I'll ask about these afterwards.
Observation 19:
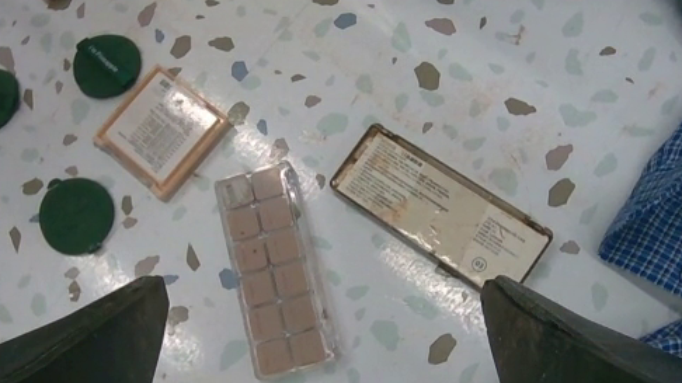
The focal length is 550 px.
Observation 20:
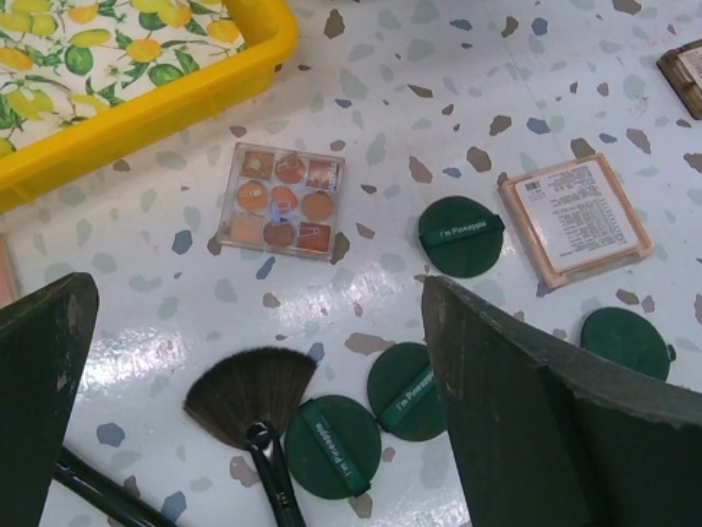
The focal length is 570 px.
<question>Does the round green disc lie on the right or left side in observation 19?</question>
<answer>left</answer>
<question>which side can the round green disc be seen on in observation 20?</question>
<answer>right</answer>
